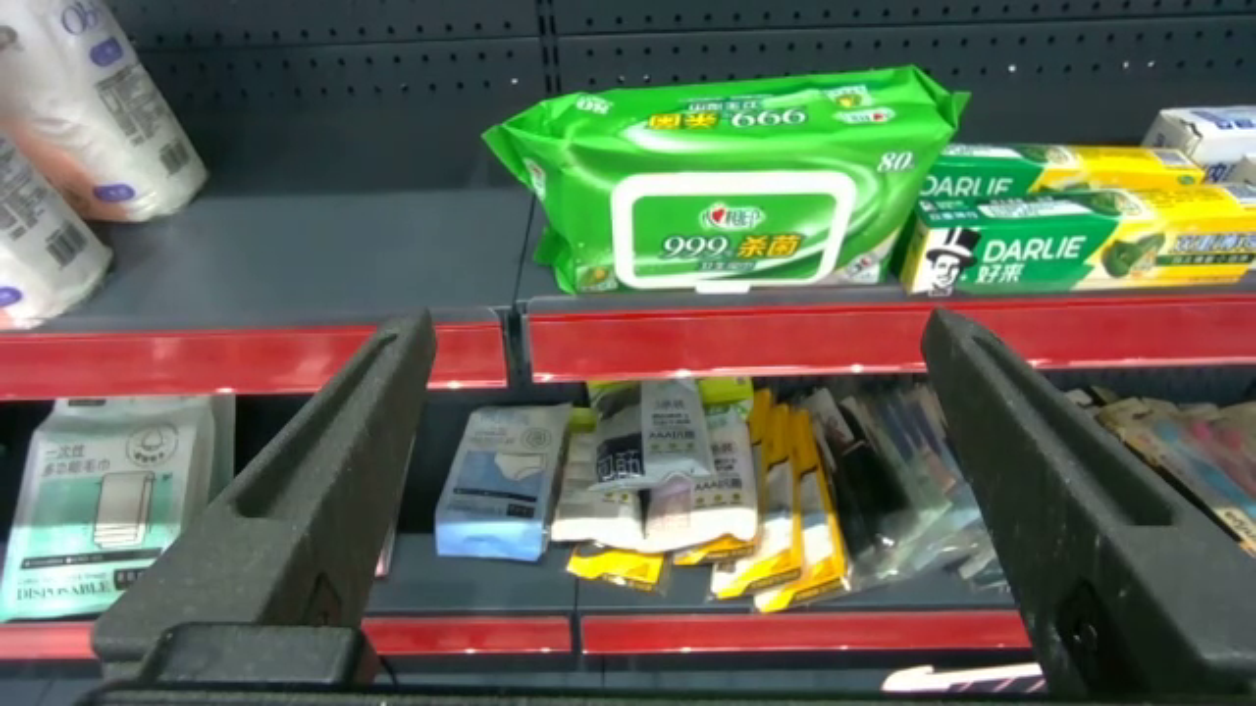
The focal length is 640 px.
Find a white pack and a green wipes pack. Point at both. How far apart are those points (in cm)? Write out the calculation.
White pack: at (89, 120), depth ~ 40.7 cm
Green wipes pack: at (721, 187), depth ~ 31.5 cm
Offset across the image ~ 39.6 cm
Depth offset = 40.7 - 31.5 = 9.2 cm
Total distance = sqrt(offset across the image**2 + depth offset**2) = sqrt(39.6**2 + 9.2**2) = 40.7 cm
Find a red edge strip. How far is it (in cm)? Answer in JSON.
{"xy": [956, 628], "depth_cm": 76.0}
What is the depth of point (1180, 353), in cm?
41.0
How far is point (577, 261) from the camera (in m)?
0.35
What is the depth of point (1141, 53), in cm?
58.1
